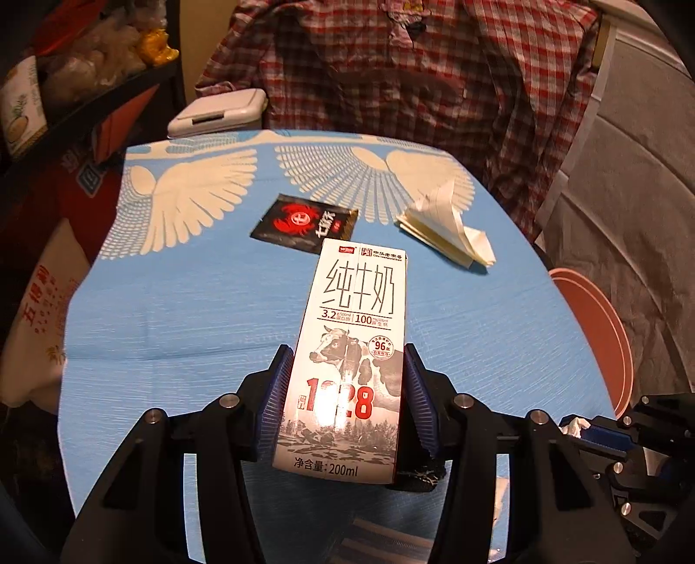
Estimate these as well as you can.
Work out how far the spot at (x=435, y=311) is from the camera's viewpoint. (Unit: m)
Depth: 0.199m.
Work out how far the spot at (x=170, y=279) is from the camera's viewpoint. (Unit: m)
Depth: 0.185m.
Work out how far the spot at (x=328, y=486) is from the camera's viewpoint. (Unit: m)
Depth: 0.117m.
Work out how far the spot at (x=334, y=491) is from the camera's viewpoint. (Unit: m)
Depth: 0.116m.
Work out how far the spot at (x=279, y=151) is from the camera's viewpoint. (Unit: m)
Depth: 0.300m.
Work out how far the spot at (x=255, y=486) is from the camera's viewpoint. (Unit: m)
Depth: 0.111m.
